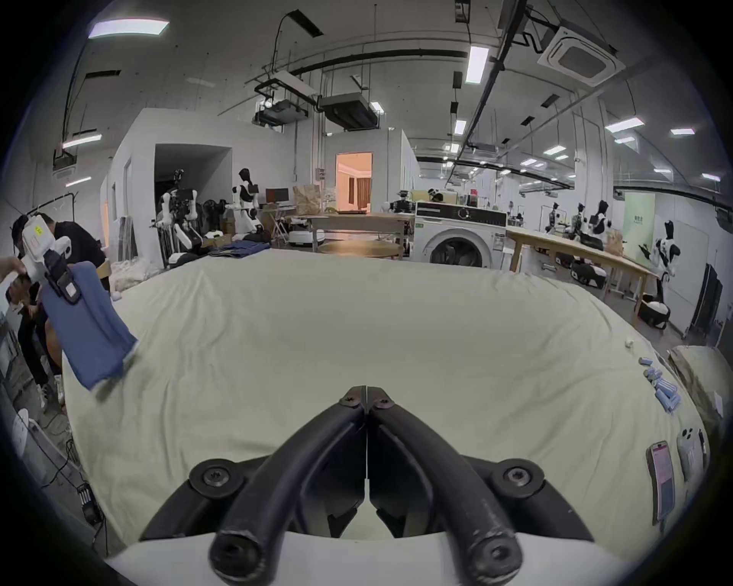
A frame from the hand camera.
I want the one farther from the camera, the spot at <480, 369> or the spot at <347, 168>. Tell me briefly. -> The spot at <347, 168>.
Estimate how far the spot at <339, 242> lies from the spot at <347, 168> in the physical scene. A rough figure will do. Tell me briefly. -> Roughly 5.3 meters in a straight line.
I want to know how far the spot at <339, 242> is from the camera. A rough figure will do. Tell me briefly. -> About 2.1 meters.
